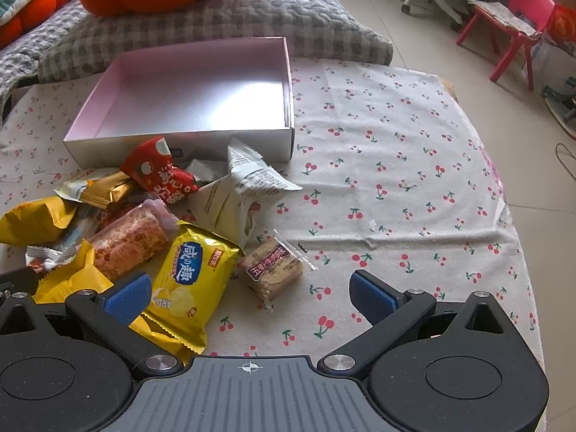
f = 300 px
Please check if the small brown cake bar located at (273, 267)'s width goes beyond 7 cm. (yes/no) No.
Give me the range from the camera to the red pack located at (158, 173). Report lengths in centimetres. The camera is 24.9 cm from the red pack located at (158, 173).
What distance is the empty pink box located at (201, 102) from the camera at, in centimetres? Estimated at 37.7 cm.
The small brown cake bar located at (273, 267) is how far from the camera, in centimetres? Somewhere near 22.7 cm.
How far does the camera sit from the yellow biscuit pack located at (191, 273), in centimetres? The camera is 22.0 cm from the yellow biscuit pack located at (191, 273).
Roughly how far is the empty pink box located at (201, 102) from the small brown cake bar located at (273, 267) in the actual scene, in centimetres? I get 24.6 cm.
